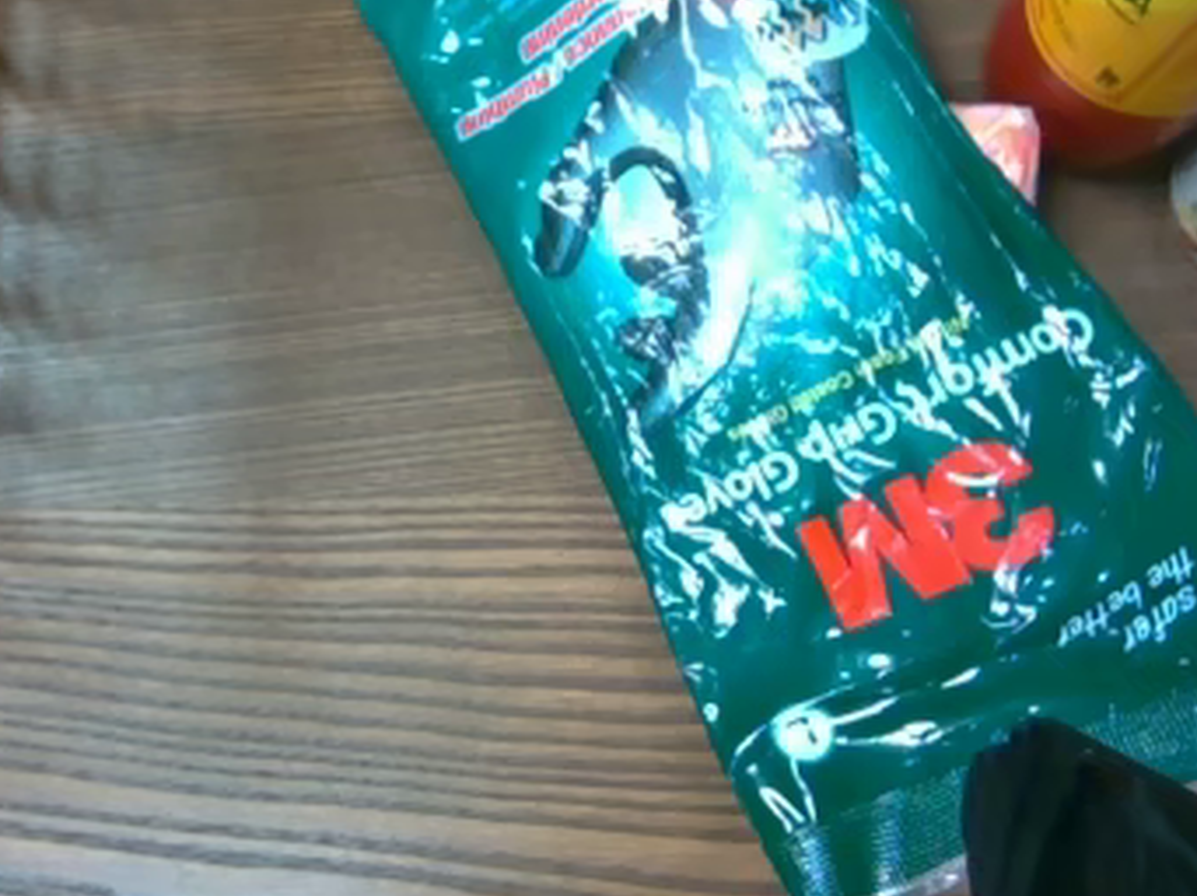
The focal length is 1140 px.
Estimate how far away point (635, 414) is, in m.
0.308
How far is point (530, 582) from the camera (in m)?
0.327
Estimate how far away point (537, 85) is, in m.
0.322
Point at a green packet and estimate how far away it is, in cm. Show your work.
Position in the image: (960, 551)
Opposite edges: (622, 516), (1047, 239)
Apparent span = √((1047 - 622)² + (516 - 239)²) = 507 px
Actual span ≈ 12.5 cm
Depth = focal length × actual span / apparent span = 1140 × 12.5 / 507 = 28.1 cm
